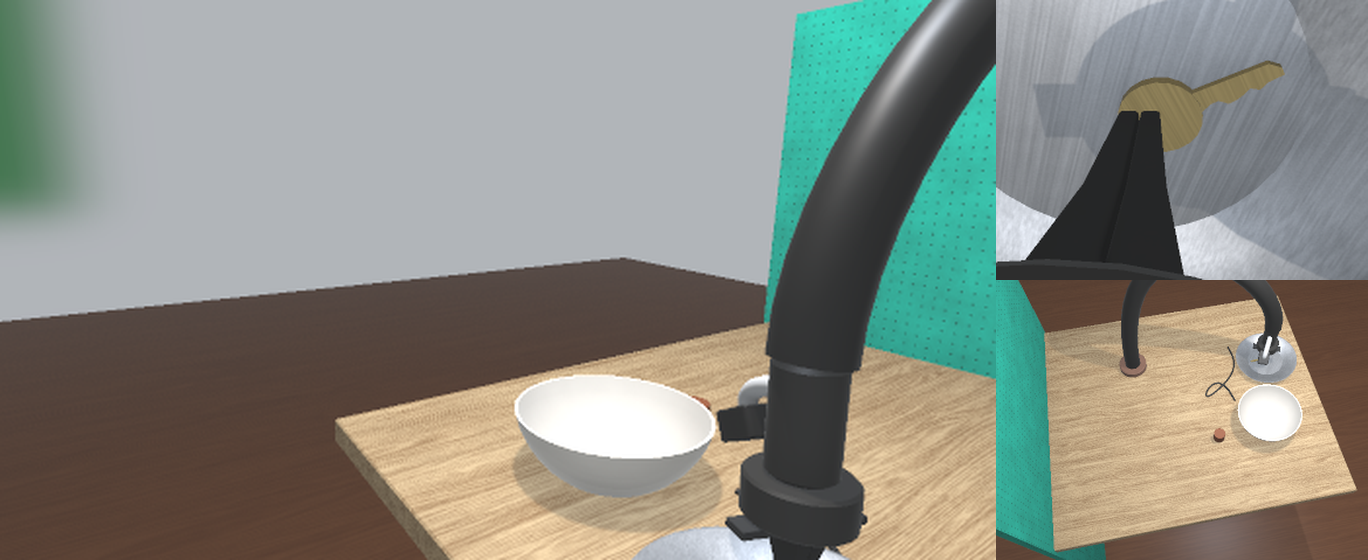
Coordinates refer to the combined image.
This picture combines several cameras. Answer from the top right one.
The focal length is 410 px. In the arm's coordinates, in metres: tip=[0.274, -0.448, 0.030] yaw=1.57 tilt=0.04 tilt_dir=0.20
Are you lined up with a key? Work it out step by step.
Key: pixel (1191, 102)
Where the gripper would land: (1148, 77)
Offset right in the image: about 0.013 m
Offset up in the image: about -0.006 m
Image right, in the arm's axes = (cos(yaw), sin(yaw)) = (cos(1.57), sin(1.57)) = (0.001, 1.000)
Image up, in the arm's axes = (-sin(yaw), cos(yaw)) = (-1.000, 0.001)
Move = offset right * image right + offset up * image up = 0.013 * (0.001, 1.000) + (-0.006) * (-1.000, 0.001) = (0.006, 0.013) m
Goal = tip + move = (0.274, -0.448) + (0.006, 0.013) = (0.280, -0.435) m
Distance to move = sqrt(0.006^2 + 0.013^2) = 0.014 m
Lined up (within 0.02 m)? 0.014 < 0.02, so yes
